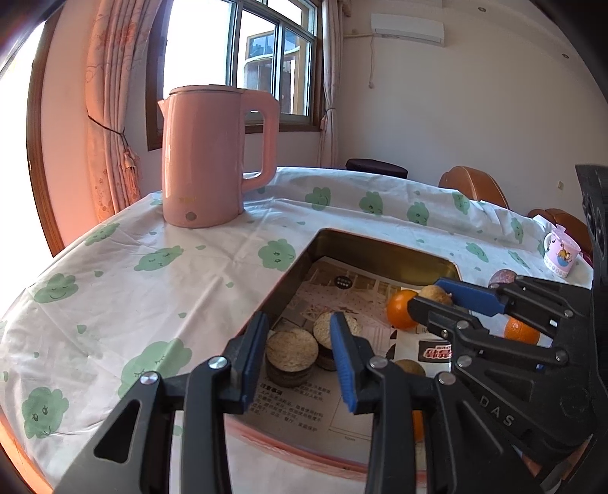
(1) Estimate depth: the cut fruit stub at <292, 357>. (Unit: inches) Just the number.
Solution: 5.0
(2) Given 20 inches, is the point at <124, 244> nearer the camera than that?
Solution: Yes
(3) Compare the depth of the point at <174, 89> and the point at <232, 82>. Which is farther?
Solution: point at <232, 82>
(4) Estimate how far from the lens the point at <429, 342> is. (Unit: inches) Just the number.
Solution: 6.5
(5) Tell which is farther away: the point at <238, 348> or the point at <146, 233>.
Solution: point at <146, 233>
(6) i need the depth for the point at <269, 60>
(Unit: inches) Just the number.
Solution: 51.2
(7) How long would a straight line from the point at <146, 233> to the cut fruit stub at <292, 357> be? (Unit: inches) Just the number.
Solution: 11.7
